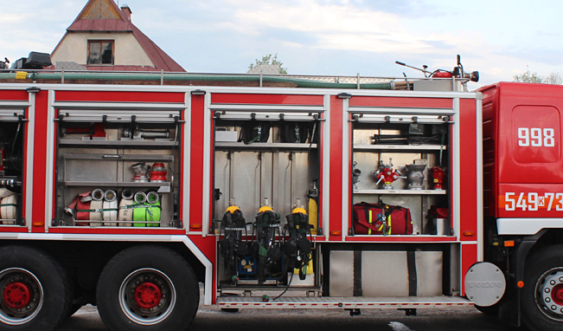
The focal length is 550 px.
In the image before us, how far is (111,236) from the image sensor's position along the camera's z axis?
6.10 meters

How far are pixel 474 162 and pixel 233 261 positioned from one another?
3060 mm

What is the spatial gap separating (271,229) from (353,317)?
2297 millimetres

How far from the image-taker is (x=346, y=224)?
6356 mm

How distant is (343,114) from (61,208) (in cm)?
350

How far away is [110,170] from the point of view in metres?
6.62

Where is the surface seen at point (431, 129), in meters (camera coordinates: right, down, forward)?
(1.83, -0.44, 6.75)

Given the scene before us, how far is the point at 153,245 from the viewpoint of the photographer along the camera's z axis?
20.4ft

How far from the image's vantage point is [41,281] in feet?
19.9

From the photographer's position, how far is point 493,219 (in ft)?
21.7

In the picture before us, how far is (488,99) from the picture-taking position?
687cm

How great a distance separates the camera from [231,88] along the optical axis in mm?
6372

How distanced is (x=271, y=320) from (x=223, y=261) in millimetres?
1674

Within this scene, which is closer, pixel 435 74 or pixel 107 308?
pixel 107 308

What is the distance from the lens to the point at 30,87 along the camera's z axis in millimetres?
6263

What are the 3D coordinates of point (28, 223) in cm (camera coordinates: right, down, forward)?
(-288, 65, 618)

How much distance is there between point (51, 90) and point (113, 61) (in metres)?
29.5

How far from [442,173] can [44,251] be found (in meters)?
4.76

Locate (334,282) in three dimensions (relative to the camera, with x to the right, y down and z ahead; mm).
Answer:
(623, 1376, 6495)
